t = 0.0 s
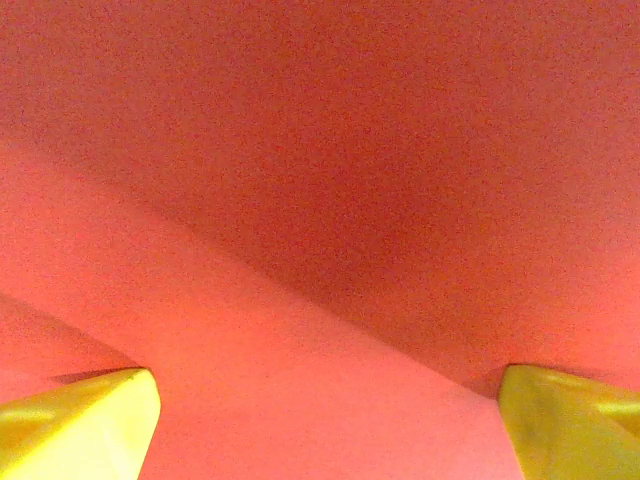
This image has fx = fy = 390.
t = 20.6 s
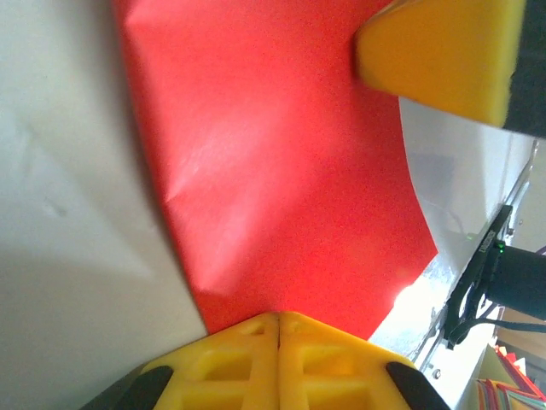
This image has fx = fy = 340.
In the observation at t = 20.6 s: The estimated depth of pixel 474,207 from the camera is 11 inches.
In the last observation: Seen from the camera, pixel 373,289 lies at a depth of 6 inches.
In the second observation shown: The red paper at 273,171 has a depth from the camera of 3 inches.
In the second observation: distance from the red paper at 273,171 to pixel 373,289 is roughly 3 inches
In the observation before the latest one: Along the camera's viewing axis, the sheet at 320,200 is 3 inches out.
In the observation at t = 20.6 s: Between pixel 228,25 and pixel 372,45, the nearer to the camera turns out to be pixel 228,25.
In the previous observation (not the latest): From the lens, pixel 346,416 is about 4 inches away.
